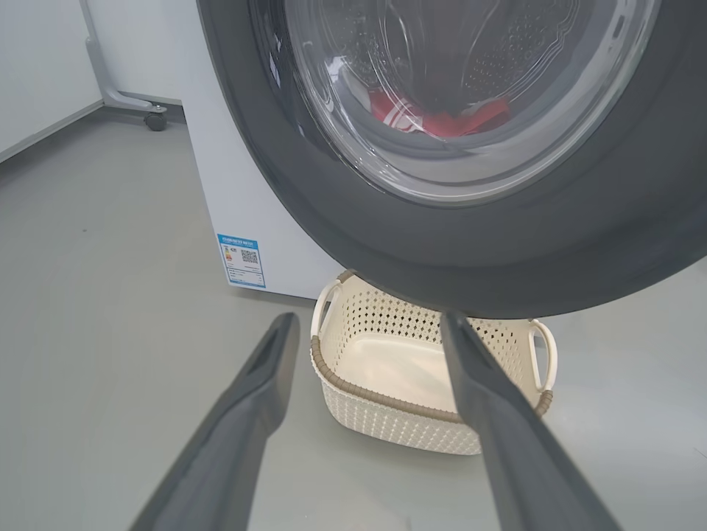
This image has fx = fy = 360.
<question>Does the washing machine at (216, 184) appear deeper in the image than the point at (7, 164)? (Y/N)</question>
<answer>N.</answer>
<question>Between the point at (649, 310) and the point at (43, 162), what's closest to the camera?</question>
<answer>The point at (649, 310).</answer>
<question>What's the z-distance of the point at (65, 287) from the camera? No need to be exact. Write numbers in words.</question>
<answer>Fifty-nine centimetres.</answer>
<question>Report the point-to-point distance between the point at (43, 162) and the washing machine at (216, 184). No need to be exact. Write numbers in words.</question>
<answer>Seventy centimetres.</answer>
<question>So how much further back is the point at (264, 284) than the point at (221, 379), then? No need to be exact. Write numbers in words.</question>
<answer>Eight centimetres.</answer>
